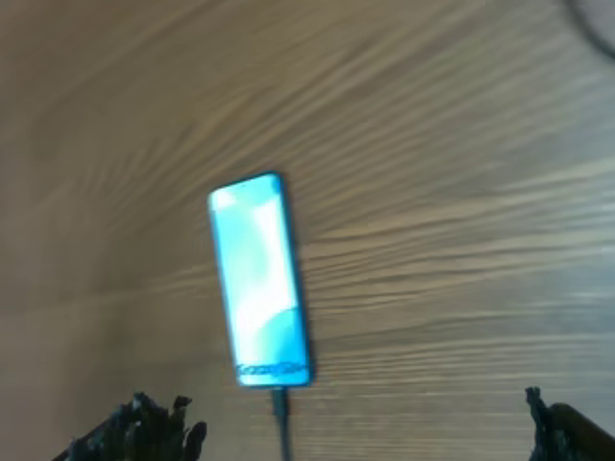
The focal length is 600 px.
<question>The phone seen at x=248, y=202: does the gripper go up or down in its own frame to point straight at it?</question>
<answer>Go down.</answer>
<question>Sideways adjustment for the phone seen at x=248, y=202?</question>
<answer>About 3.5 in to the left.</answer>
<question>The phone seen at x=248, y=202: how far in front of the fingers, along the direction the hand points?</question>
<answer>It's 13.5 in.</answer>
